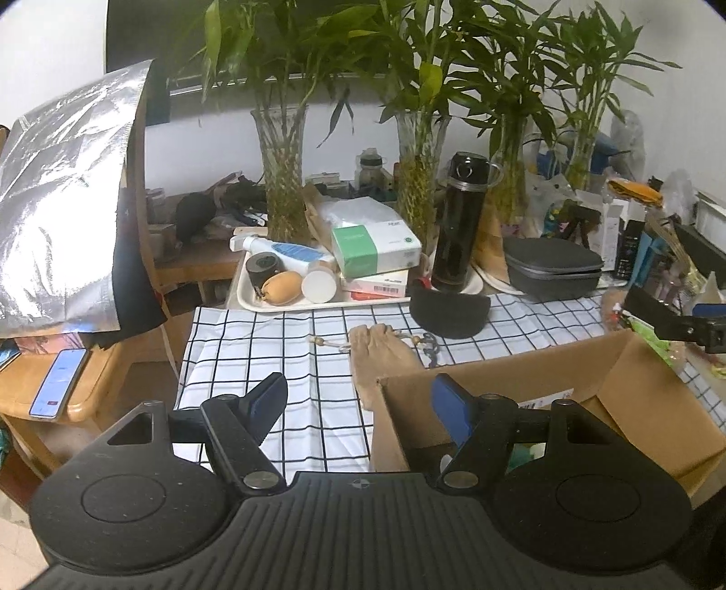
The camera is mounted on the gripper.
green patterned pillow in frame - No
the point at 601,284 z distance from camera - 620 mm
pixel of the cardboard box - 635,395
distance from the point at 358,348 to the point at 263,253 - 258 mm
